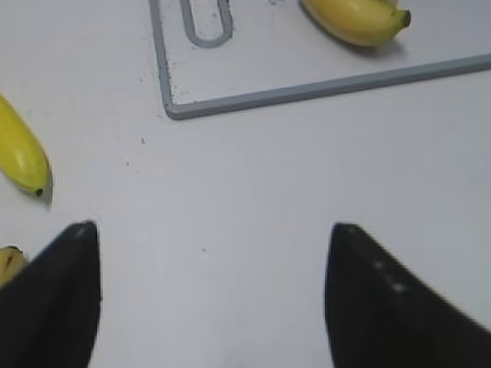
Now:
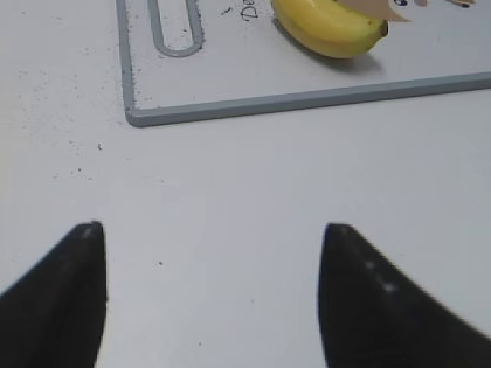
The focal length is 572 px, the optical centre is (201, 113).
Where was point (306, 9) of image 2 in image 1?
[331, 0]
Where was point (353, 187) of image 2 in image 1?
[375, 174]
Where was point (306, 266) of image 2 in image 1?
hidden
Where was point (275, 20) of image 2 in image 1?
[301, 3]
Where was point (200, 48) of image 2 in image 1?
[230, 37]
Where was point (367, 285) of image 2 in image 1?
on the gripper
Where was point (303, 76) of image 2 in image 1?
[328, 63]
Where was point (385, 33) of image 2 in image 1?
[407, 24]
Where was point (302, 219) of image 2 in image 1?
[328, 206]
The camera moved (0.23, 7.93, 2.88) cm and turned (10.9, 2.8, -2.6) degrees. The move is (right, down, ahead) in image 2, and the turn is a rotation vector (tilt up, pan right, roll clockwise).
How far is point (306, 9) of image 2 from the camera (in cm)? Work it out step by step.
In image 1: (331, 0)
Lens distortion: small
Corrected for the turn = (331, 0) rotated by (-10.9, -2.8, 2.6) degrees = (302, 116)
Shift in y = 116 - 9 = 107 px
Pixels from centre = 116 - 113 = 3 px
Depth = (focal length * move down - pixels from centre * move ahead) / shift = (572 * 7.93 - 3 * 2.88) / 107 = (4535.96 - 8.64) / 107 = 4527.32 / 107 = 42.3 cm
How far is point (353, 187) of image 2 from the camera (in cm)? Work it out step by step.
In image 1: (375, 174)
Lens distortion: small
Corrected for the turn = (375, 174) rotated by (-10.9, -2.8, 2.6) degrees = (346, 294)
Shift in y = 294 - 187 = 107 px
Pixels from centre = 294 - 113 = 181 px
Depth = (focal length * move down - pixels from centre * move ahead) / shift = (572 * 7.93 - 181 * 2.88) / 107 = (4535.96 - 521.28) / 107 = 4014.68 / 107 = 37.5 cm
